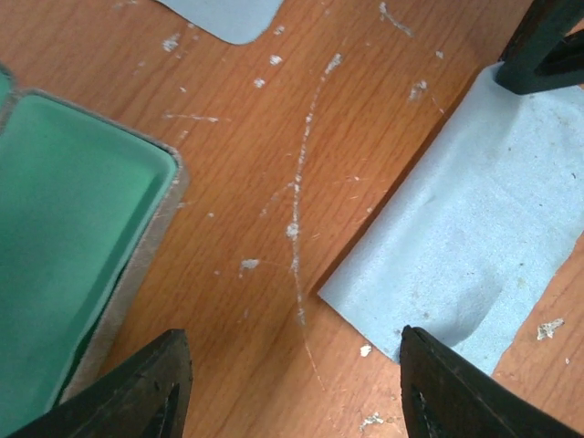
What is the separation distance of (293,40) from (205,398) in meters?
0.147

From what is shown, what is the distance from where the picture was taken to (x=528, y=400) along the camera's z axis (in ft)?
0.457

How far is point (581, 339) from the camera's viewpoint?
14.4 centimetres

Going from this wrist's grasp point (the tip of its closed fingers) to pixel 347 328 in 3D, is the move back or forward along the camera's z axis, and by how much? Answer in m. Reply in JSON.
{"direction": "forward", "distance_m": 0.043}

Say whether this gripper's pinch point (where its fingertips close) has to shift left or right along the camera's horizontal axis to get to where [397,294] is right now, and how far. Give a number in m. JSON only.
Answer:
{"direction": "right", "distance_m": 0.041}

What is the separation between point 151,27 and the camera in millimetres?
147

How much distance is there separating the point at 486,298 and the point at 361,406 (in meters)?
0.064

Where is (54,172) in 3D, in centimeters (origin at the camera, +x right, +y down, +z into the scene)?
(-8.9, -1.8, 13.4)

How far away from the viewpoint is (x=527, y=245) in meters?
0.146

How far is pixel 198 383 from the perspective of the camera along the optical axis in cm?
13.2

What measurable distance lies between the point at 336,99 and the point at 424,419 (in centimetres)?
11.8

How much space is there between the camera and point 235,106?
0.146m

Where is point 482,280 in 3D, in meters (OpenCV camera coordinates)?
(0.077, 0.024, 0.142)

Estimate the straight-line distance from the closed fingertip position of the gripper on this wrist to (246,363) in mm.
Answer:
47

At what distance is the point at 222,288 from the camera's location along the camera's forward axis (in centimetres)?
13.7

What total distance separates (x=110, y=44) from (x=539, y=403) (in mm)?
225

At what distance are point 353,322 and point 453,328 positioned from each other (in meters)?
0.042

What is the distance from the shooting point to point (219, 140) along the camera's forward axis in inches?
5.66

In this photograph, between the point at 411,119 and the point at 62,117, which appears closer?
the point at 62,117

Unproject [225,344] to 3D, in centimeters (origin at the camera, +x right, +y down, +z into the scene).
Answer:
(-2.4, 4.7, 13.5)

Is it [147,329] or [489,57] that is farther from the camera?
[489,57]

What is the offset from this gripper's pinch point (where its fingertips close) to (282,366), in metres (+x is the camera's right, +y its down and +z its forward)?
(-0.004, 0.021, 0.040)

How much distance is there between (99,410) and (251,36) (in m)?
0.143

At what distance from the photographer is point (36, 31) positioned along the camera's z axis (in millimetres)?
144
